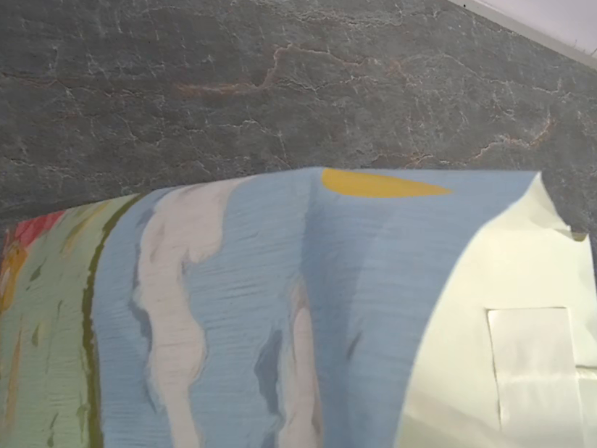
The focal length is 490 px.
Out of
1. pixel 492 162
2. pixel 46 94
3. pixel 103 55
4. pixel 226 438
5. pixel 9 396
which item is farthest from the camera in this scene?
pixel 492 162

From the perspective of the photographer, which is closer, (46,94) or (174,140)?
(46,94)

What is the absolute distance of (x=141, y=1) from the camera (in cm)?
40.1

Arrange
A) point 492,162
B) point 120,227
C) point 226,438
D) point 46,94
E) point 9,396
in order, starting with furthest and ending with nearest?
point 492,162 → point 46,94 → point 9,396 → point 120,227 → point 226,438

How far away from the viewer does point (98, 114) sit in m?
0.36

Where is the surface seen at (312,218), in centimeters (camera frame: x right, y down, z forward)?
(0.4, -0.1, 12.2)

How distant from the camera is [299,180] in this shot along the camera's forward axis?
5.14 inches

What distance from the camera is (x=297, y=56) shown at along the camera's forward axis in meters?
0.46

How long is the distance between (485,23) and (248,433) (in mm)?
620

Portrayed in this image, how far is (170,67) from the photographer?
1.302 ft

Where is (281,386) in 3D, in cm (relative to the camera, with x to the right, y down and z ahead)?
(-0.4, 3.5, 11.2)

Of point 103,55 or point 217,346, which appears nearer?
point 217,346

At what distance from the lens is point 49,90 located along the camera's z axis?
0.35 metres

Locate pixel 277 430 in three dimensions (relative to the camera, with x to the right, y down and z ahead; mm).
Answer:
(-4, 44, 109)

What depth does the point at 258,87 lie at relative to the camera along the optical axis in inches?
16.89

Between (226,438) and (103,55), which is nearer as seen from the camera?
(226,438)

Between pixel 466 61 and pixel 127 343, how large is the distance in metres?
0.53

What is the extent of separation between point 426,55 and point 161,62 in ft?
0.96

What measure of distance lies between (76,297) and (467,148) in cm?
45.2

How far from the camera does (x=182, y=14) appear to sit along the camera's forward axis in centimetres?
41.5

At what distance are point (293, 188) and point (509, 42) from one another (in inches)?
23.68

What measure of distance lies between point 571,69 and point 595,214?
20.3cm

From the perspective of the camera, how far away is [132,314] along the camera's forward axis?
15.5cm
